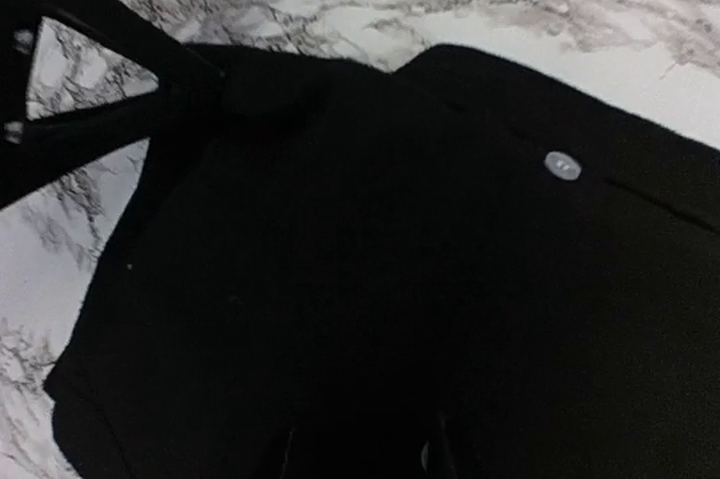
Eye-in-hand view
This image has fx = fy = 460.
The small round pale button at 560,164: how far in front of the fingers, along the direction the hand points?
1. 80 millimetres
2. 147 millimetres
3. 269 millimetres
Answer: 1. 80 millimetres
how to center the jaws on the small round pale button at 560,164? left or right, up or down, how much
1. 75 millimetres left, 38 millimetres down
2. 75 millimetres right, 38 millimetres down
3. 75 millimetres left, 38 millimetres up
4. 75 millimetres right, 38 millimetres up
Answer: 4. 75 millimetres right, 38 millimetres up
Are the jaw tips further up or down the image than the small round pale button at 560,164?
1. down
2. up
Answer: 1. down
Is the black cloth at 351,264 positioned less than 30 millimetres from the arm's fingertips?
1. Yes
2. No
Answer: 2. No
